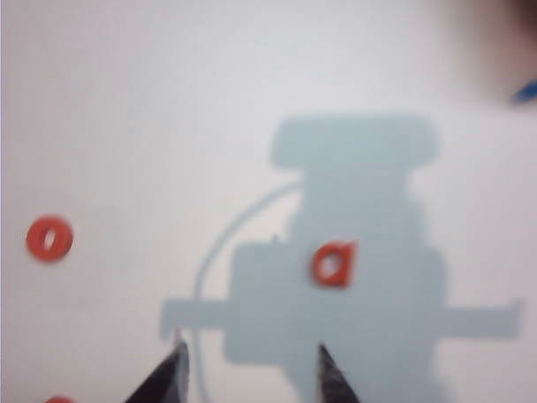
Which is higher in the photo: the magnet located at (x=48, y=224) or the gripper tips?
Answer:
the magnet located at (x=48, y=224)
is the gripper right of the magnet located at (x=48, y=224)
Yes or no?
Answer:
yes
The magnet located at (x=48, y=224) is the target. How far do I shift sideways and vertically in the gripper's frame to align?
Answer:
12.9 cm left, 5.1 cm down
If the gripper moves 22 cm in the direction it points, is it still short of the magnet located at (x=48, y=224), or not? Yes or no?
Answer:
no
